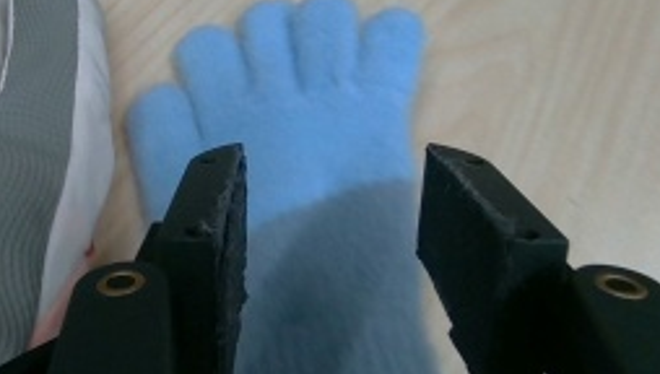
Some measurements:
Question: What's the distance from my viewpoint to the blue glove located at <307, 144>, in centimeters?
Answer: About 15.3 centimeters.

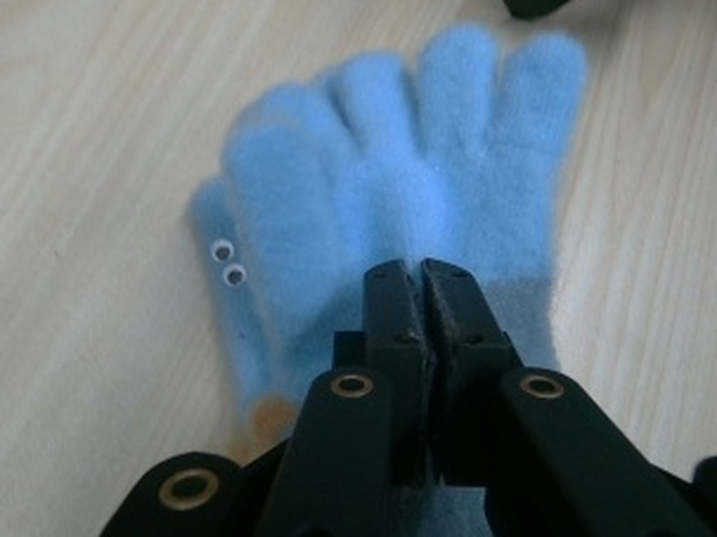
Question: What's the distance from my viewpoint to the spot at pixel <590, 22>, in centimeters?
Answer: About 17.5 centimeters.

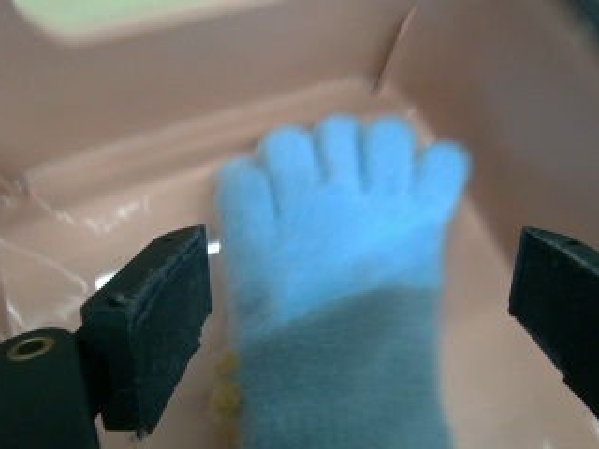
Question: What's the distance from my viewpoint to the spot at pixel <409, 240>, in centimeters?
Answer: About 13.3 centimeters.

